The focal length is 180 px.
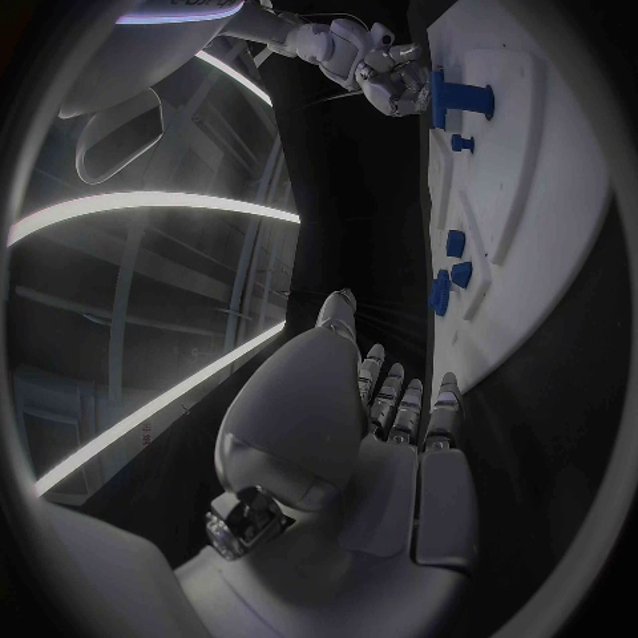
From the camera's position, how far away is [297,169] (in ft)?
4.509

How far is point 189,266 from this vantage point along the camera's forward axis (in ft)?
5.523

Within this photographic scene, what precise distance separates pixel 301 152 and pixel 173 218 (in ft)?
4.700

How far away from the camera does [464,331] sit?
0.147m

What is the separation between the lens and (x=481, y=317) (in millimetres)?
113

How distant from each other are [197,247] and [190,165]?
80.1cm

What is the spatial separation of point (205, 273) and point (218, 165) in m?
1.124

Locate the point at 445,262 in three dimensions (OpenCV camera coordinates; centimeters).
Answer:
(18.9, -7.0, 23.0)

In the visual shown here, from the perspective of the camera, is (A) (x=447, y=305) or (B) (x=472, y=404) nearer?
(B) (x=472, y=404)

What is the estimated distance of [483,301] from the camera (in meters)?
0.114

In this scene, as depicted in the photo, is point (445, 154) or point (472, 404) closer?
point (472, 404)

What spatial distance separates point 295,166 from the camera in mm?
1352

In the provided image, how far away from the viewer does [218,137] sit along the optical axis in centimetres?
160.4

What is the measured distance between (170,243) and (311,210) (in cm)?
153.6

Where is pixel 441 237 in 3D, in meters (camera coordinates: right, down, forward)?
(0.204, -0.111, 0.252)

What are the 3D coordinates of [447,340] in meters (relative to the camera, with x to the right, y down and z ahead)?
(0.167, 0.023, 0.204)

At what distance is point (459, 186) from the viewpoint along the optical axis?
15.7 centimetres

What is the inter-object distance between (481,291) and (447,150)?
0.642 ft

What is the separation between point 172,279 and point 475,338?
2.261 metres

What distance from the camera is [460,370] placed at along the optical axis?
147mm
